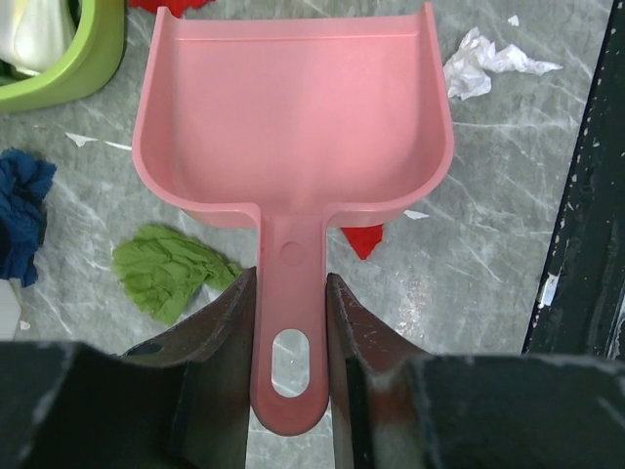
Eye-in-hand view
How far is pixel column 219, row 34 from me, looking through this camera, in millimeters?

Estimated at 202 mm.

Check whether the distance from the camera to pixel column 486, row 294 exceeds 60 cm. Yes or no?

no

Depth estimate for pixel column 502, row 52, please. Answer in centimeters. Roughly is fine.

The camera is 29 cm from pixel column 502, row 52.

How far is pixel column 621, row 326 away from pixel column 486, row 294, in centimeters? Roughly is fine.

Straight line: 11 cm.

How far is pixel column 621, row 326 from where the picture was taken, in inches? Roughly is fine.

Roughly 12 in.

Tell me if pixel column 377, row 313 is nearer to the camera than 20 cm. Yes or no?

no

